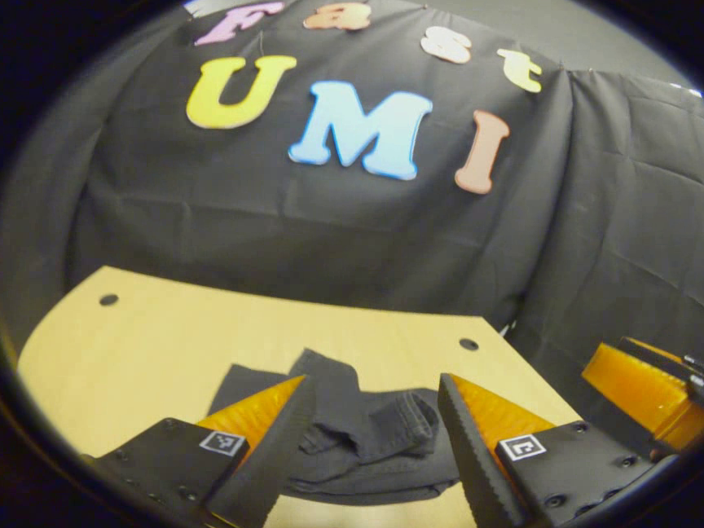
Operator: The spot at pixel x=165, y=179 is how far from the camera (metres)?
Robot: 0.691
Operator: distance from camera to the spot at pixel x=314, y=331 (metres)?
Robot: 0.547
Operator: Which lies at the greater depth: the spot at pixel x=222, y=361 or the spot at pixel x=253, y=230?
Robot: spot at pixel x=253, y=230
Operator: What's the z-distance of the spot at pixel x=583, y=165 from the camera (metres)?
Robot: 0.590
